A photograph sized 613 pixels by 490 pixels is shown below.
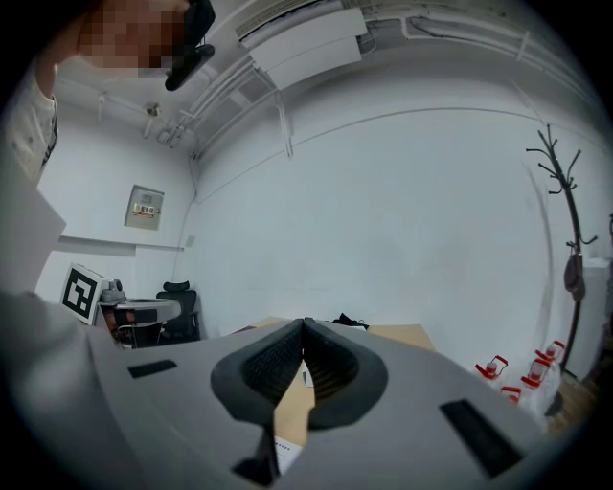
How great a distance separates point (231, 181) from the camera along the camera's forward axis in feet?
4.649

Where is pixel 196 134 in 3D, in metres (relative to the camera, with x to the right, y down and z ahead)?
(-1.564, -1.650, 1.482)

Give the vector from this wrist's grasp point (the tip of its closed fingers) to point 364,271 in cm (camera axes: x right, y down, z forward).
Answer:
(33.8, 7.7, 65.8)

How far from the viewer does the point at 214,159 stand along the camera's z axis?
1714 mm

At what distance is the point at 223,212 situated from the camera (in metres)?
1.425

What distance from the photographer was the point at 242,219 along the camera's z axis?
1258 millimetres

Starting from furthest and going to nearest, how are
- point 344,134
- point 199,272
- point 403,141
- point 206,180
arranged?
point 206,180 → point 199,272 → point 344,134 → point 403,141

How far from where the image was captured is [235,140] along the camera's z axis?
1516 mm

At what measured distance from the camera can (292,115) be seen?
112.7 cm

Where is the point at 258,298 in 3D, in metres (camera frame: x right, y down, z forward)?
(-0.372, 0.402, 1.095)

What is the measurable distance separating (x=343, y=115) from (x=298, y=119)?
443mm

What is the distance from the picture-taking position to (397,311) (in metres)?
0.660

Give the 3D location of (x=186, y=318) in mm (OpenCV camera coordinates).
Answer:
(-1345, 799, 1278)

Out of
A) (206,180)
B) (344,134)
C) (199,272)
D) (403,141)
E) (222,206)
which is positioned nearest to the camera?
(403,141)

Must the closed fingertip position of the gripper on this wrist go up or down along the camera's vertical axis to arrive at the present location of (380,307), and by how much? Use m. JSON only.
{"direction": "down", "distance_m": 0.273}

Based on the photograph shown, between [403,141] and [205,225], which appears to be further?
[205,225]

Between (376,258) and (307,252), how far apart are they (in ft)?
1.377

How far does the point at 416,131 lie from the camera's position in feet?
2.113

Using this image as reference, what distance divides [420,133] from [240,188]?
1554 millimetres

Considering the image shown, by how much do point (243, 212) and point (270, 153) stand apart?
0.606 meters

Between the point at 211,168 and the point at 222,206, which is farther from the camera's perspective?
the point at 211,168

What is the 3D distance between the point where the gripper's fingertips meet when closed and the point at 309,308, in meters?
0.857

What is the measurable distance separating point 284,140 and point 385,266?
1.256 meters

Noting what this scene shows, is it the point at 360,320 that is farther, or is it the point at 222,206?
the point at 222,206

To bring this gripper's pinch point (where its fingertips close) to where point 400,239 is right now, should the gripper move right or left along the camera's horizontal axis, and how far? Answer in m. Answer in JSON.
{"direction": "right", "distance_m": 0.517}

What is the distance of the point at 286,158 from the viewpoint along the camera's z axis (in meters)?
1.090

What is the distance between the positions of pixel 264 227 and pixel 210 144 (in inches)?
73.60
